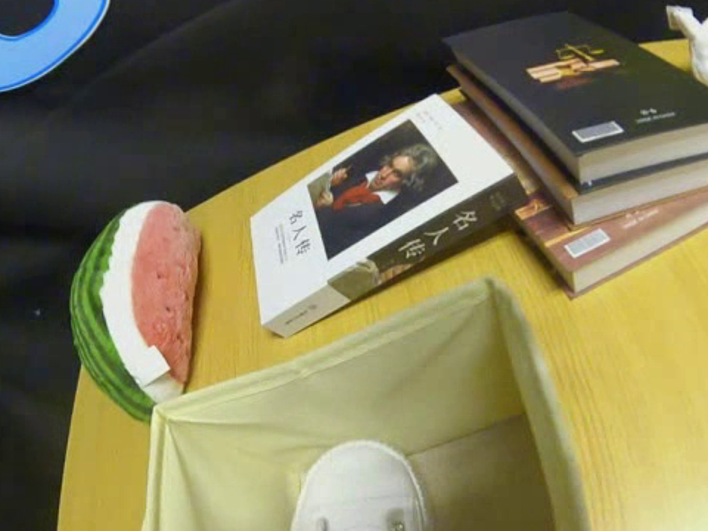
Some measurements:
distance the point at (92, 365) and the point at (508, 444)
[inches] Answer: 16.5 inches.
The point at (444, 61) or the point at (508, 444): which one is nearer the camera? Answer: The point at (508, 444).
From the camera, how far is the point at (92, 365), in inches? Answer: 17.8 inches.
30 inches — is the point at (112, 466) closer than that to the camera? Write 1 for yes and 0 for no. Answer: 1
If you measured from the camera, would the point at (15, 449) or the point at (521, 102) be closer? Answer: The point at (521, 102).
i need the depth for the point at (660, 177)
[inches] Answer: 11.7 inches.
